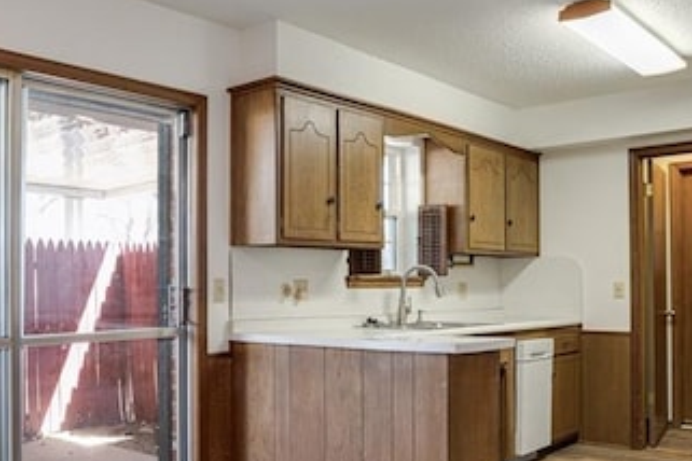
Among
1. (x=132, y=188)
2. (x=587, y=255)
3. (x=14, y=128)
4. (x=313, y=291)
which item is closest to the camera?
(x=14, y=128)

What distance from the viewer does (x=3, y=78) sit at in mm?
2908

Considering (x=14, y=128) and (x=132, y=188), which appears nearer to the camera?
(x=14, y=128)

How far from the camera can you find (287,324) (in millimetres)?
3992

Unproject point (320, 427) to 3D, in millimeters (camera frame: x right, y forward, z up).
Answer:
(-118, 3314, -883)

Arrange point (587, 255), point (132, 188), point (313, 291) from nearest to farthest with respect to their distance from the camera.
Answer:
1. point (132, 188)
2. point (313, 291)
3. point (587, 255)

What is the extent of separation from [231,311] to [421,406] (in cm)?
116

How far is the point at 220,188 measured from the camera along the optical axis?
371cm

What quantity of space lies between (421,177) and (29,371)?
9.85ft

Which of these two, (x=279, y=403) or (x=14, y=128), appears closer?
(x=14, y=128)

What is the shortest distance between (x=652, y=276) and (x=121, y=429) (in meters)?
4.17

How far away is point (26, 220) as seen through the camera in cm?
299

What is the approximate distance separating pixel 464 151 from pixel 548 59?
0.81 meters

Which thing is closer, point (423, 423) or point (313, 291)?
point (423, 423)

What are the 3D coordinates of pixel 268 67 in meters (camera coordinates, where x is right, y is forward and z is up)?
(-0.39, 3.72, 0.79)

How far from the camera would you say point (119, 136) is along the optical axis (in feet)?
11.3

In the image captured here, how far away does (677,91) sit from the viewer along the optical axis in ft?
17.0

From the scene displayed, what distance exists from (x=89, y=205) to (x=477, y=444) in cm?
196

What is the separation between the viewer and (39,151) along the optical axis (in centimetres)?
309

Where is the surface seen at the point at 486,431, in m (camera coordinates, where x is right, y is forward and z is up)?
(0.58, 3.19, -0.85)

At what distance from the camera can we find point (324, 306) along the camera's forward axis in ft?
13.9

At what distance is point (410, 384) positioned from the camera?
3047 millimetres

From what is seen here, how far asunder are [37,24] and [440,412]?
225cm
